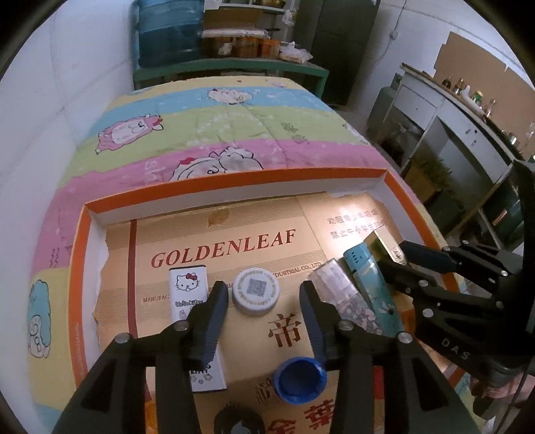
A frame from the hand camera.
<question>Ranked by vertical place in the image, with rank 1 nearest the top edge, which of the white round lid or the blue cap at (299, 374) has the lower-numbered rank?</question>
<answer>The white round lid.</answer>
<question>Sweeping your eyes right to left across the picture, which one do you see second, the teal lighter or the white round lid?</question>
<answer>The white round lid.</answer>
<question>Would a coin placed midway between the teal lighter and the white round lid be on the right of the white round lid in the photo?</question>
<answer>Yes.</answer>
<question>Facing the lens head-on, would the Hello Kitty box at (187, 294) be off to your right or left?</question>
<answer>Right.</answer>
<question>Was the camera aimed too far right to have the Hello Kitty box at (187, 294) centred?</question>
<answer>Yes.</answer>
